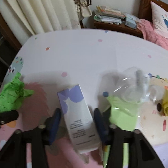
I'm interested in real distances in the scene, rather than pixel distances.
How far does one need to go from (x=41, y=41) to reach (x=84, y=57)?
18.3 centimetres

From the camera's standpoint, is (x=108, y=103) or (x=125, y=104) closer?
(x=125, y=104)

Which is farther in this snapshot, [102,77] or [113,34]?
[113,34]

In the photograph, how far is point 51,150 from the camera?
0.107 metres

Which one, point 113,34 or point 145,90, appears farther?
point 113,34

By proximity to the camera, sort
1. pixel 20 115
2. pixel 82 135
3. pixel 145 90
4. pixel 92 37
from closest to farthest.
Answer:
pixel 82 135
pixel 145 90
pixel 20 115
pixel 92 37

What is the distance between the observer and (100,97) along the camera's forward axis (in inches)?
5.64

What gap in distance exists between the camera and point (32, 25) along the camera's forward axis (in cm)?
23.7

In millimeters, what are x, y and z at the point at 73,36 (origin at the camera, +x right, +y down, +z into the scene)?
(-27, -144, 226)

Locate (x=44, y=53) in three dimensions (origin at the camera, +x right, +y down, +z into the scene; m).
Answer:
(-0.109, -0.088, 0.207)

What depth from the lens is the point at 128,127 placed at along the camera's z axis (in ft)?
0.329

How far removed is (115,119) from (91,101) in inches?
2.03

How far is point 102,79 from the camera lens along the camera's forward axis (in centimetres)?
15.8

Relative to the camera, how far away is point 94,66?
0.171 m

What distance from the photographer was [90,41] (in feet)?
0.679

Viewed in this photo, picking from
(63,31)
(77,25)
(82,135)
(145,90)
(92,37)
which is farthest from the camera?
(77,25)

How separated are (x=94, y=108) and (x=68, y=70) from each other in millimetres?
92

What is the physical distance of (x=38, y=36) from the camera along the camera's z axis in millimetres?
259

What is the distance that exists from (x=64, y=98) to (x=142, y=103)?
0.458 feet

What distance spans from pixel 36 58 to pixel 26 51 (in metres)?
0.076

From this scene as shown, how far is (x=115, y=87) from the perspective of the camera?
0.148 m

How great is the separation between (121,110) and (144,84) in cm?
5.8

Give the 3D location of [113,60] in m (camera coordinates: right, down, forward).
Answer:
(0.066, -0.050, 0.174)
